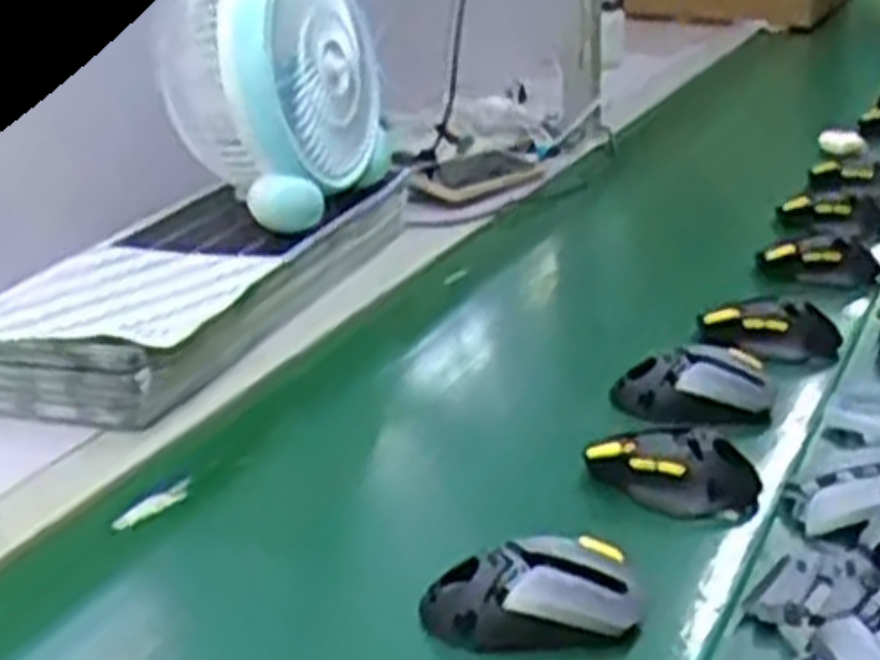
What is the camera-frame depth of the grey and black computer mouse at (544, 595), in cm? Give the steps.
Opposite edges: (418, 604), (641, 593)
Real span across the view ≈ 12.3 cm
Apparent span = √((641 - 418)² + (604 - 593)²) = 223 px
Focal length ≈ 1290 px
Depth = focal length · real span / apparent span = 1290 · 12.3 / 223 = 71.2 cm
